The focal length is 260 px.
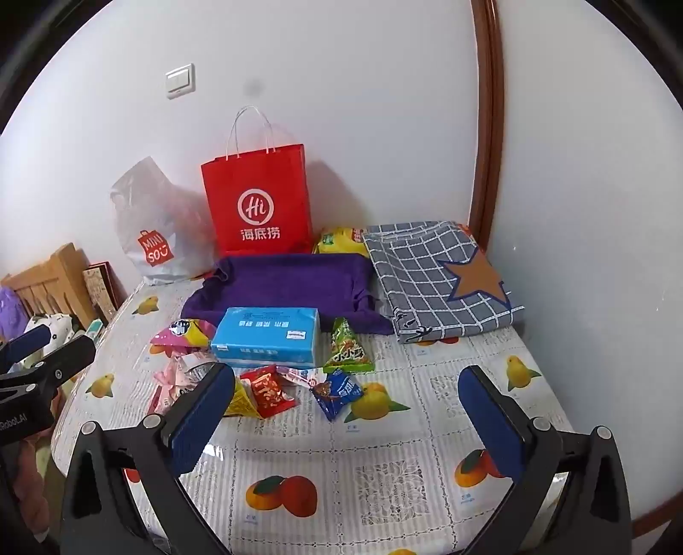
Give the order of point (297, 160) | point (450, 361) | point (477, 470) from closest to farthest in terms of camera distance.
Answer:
point (477, 470)
point (450, 361)
point (297, 160)

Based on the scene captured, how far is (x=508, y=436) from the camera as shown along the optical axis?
0.062 metres

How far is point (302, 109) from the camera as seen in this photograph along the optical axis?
51.7 centimetres

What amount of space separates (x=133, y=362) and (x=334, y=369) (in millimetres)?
387

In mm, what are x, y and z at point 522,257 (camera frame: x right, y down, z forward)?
(424, -81, 530)

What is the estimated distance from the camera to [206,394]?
0.264 ft

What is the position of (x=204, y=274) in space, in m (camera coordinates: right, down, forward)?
(-0.361, -0.040, 0.599)

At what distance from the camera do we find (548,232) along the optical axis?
42.6cm

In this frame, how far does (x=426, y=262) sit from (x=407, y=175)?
24.8 cm

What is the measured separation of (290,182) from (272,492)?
52.9cm

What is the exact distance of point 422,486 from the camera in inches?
9.07

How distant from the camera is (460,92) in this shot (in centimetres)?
49.4

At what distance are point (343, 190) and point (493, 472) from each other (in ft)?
2.179

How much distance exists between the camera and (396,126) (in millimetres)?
554

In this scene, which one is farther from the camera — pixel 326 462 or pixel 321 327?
pixel 321 327

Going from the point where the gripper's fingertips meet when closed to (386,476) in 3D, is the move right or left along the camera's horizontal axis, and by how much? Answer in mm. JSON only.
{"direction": "right", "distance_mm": 44}

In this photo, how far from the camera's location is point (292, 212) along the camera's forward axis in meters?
0.539

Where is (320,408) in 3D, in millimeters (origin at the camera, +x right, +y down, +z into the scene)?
(-35, 158, 326)

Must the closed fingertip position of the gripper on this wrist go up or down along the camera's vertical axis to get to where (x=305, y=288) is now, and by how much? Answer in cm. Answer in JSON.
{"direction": "up", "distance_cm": 4.1}

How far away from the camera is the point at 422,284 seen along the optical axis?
1.649ft

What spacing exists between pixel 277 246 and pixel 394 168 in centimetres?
35.6

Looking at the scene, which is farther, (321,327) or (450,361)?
(321,327)

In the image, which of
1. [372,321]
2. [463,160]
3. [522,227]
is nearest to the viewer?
[372,321]

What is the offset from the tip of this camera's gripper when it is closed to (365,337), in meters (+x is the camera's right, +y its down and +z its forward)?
(0.030, 0.040, 0.303)

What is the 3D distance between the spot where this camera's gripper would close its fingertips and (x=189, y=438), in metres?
0.084

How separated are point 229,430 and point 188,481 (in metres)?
0.097

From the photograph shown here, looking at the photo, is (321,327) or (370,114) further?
(370,114)
